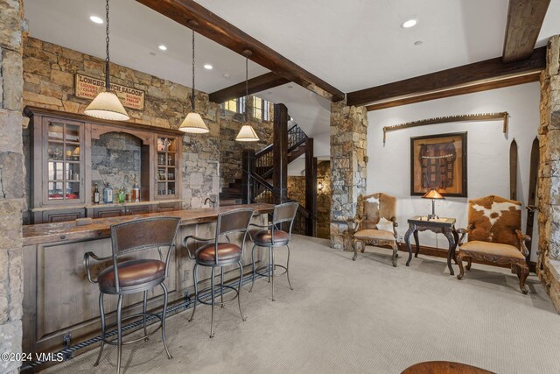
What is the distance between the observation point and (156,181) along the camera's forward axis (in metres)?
4.34

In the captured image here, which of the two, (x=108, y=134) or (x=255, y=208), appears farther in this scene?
(x=108, y=134)

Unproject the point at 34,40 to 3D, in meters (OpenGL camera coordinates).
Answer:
(-3.16, 1.88, -3.30)

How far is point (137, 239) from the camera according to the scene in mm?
1702

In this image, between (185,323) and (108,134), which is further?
(108,134)

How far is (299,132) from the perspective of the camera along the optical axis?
26.3ft

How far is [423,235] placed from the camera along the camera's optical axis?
4.59 metres

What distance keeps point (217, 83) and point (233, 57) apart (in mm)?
1240

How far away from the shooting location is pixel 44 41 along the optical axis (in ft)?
11.1

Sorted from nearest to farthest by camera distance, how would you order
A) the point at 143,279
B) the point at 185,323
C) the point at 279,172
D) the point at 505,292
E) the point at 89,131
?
1. the point at 143,279
2. the point at 185,323
3. the point at 505,292
4. the point at 89,131
5. the point at 279,172

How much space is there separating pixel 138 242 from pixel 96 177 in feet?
9.95

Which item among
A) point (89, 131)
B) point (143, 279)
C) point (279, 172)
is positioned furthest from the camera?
point (279, 172)

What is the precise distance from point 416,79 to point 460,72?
1.91ft

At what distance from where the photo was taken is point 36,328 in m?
1.75

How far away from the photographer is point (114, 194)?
163 inches

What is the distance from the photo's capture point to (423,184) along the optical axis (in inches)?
178

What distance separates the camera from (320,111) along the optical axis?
5988 mm

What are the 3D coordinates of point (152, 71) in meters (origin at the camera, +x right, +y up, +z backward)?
(-2.14, 1.94, -4.30)

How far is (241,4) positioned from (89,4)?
5.29 feet

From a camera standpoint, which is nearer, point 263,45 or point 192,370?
point 192,370

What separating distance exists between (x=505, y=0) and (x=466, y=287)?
3.05 m

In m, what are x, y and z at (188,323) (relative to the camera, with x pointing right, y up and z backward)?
(-0.83, -1.24, -2.33)

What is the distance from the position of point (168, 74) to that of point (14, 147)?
139 inches
